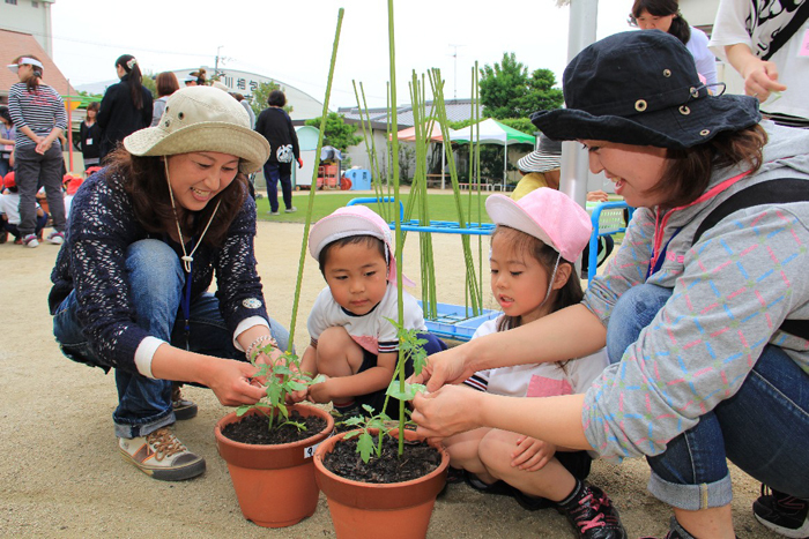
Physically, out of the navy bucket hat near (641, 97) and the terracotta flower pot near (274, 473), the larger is the navy bucket hat.
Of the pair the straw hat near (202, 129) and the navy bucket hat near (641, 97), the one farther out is the straw hat.
